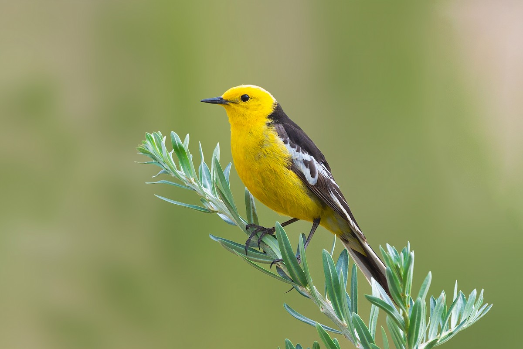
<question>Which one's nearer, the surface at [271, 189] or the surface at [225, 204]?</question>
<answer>the surface at [225, 204]</answer>
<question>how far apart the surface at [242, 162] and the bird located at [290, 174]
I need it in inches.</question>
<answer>approx. 1 in</answer>
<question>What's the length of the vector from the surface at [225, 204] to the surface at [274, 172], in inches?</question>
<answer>approx. 4 in</answer>
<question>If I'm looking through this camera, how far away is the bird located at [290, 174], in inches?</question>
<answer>approx. 14 in</answer>
